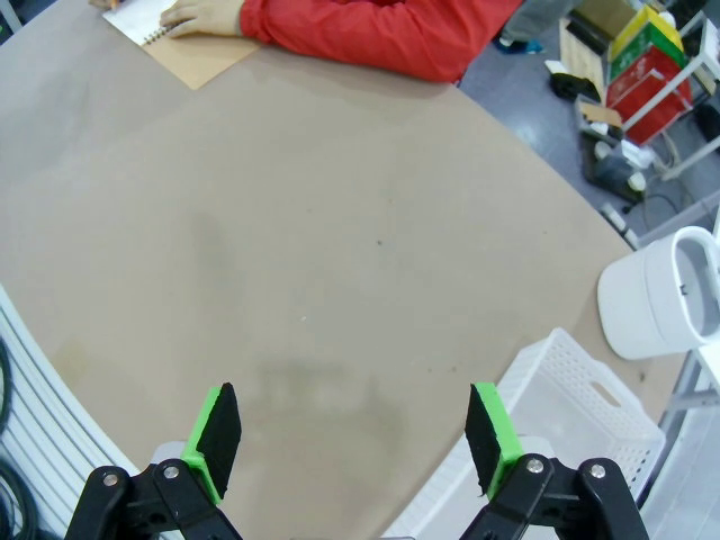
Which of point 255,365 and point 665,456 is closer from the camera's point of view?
point 255,365

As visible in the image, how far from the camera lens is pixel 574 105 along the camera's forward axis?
1757mm

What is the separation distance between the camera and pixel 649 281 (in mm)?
363

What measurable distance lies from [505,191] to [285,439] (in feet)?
1.239

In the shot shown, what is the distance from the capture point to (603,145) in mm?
1643

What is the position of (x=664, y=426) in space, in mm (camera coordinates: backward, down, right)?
(-1425, 676, 1398)

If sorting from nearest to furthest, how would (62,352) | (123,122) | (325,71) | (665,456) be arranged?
1. (62,352)
2. (123,122)
3. (325,71)
4. (665,456)

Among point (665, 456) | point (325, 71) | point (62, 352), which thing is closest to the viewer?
point (62, 352)

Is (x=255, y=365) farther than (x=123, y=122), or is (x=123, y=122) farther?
(x=123, y=122)

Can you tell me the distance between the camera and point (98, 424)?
1.107 feet

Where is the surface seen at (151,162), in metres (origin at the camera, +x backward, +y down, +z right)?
(-0.416, -0.135, -0.241)

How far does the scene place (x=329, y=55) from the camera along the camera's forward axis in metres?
0.472

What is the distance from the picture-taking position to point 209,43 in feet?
1.547

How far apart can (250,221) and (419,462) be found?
0.991ft

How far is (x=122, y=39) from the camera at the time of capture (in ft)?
1.501

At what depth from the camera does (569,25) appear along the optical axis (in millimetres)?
1876

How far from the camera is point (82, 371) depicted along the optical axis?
1.140 feet

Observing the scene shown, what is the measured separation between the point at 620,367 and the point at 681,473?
142.6 cm

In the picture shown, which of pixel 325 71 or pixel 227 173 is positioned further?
pixel 325 71

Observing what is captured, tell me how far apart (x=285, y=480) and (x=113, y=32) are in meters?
0.655

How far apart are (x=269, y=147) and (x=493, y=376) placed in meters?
0.353

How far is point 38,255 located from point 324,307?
34.1 cm

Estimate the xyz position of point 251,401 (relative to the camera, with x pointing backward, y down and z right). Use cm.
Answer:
(-37.1, 11.6, -10.4)
